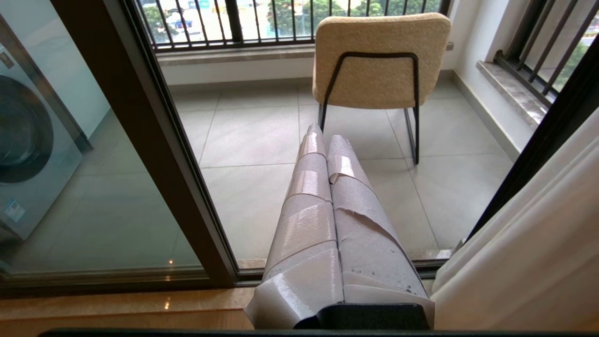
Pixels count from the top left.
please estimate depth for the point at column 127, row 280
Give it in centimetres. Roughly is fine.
From the viewpoint of this photo, the point at column 127, row 280 is 117 cm away.

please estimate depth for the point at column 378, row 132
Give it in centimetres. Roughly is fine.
From the viewpoint of this photo, the point at column 378, row 132 is 192 cm away.

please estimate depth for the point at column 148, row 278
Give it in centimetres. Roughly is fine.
From the viewpoint of this photo, the point at column 148, row 278 is 117 cm away.

